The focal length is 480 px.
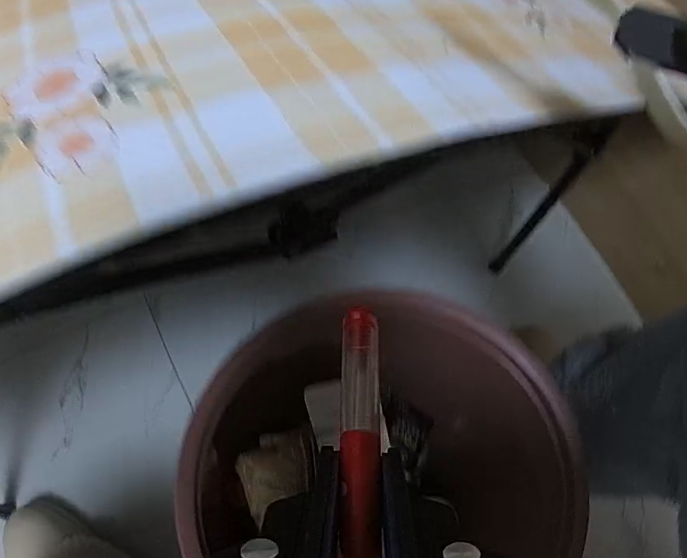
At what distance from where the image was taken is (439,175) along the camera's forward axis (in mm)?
862

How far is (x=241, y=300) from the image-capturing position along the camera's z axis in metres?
0.655

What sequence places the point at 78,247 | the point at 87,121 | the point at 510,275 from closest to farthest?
1. the point at 78,247
2. the point at 87,121
3. the point at 510,275

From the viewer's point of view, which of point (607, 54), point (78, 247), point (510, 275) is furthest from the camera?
point (510, 275)

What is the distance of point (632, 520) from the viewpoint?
0.638m

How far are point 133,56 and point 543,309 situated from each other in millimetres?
752

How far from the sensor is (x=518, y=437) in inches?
12.87

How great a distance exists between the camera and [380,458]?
0.115 metres

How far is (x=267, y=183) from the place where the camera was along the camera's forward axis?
13.9 centimetres

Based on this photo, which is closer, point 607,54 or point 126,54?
point 126,54

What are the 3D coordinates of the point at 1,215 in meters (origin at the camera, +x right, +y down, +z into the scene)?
(-0.100, -0.022, 0.114)

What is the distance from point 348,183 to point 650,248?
82.2 centimetres

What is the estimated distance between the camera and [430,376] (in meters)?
0.375

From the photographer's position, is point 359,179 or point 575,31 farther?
point 575,31

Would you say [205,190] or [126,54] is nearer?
[205,190]

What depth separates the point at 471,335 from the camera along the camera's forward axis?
316mm

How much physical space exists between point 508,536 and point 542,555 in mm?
52

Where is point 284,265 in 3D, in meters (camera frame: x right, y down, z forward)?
(-0.086, -0.021, 0.697)

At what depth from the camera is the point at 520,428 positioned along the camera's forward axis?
1.061 feet

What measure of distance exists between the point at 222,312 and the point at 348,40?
19.84 inches

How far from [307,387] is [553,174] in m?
0.784

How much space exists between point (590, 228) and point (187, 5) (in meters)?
0.886

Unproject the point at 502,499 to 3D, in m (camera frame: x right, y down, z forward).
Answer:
(0.129, 0.176, 0.342)
